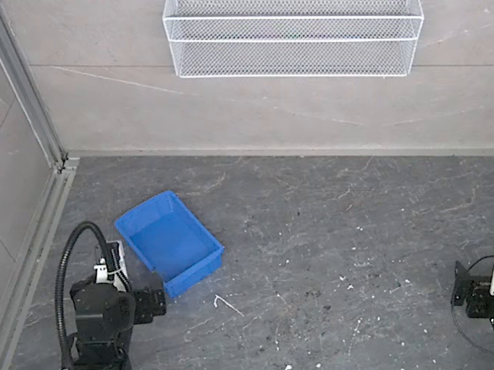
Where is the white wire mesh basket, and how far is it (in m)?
(385, 38), 0.901 m
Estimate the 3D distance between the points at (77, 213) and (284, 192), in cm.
44.5
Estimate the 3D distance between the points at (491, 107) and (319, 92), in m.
0.390
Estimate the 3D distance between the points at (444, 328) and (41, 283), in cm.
76.6
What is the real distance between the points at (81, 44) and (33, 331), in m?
0.560
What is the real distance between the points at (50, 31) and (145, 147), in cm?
33.4
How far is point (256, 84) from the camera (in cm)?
113.3
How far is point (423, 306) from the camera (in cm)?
98.6
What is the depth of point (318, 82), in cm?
112.1
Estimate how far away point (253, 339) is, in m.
0.937
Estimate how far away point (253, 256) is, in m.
1.056
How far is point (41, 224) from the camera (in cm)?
116.6
